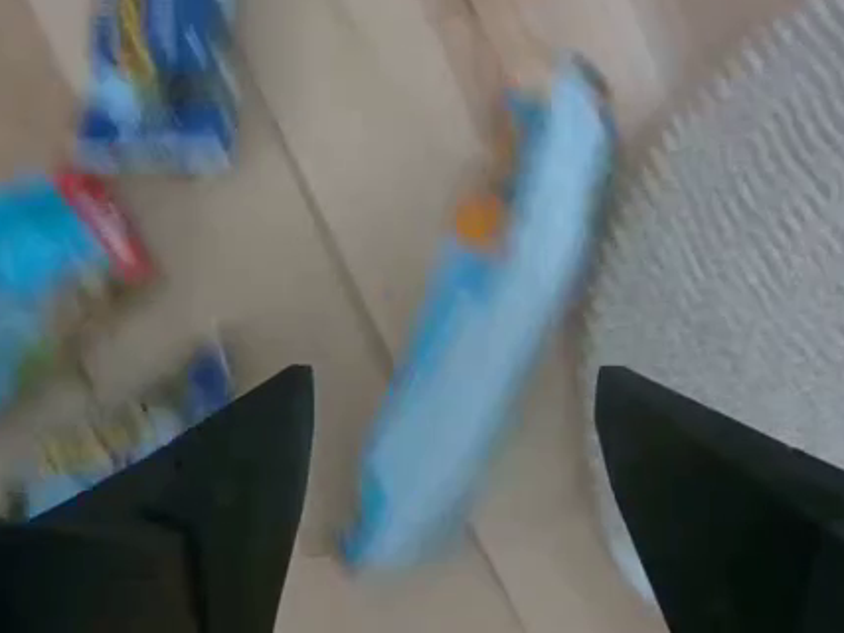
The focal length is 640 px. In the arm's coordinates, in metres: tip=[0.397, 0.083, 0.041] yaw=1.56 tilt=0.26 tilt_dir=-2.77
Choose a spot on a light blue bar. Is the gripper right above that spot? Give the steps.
Light blue bar: pixel (483, 317)
Where the gripper would land: (459, 358)
Offset right in the image ≈ 0.005 m
Offset up in the image ≈ 0.009 m
Image right, in the arm's axes = (cos(yaw), sin(yaw)) = (cos(1.56), sin(1.56)) = (0.011, 1.000)
Image up, in the arm's axes = (-sin(yaw), cos(yaw)) = (-1.000, 0.011)
Move = offset right × image right + offset up × image up = 0.005 × (0.011, 1.000) + 0.009 × (-1.000, 0.011) = (-0.009, 0.005) m
Goal = tip + move = (0.397, 0.083) + (-0.009, 0.005) = (0.388, 0.088) m
Length of the move = √((-0.009)² + 0.005²) = 0.010 m
Lined up (within 0.02 m)? 0.010 < 0.02, so yes
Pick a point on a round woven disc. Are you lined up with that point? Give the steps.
Round woven disc: pixel (831, 218)
Where the gripper would land: (459, 358)
Offset right in the image ≈ 0.081 m
Offset up in the image ≈ 0.029 m
Image right, in the arm's axes = (cos(yaw), sin(yaw)) = (cos(1.56), sin(1.56)) = (0.011, 1.000)
Image up, in the arm's axes = (-sin(yaw), cos(yaw)) = (-1.000, 0.011)
Move = offset right × image right + offset up × image up = 0.081 × (0.011, 1.000) + 0.029 × (-1.000, 0.011) = (-0.028, 0.081) m
Goal = tip + move = (0.397, 0.083) + (-0.028, 0.081) = (0.369, 0.164) m
Length of the move = √((-0.028)² + 0.081²) = 0.086 m
Lined up (within 0.02 m)? 0.086 ≥ 0.02, so no
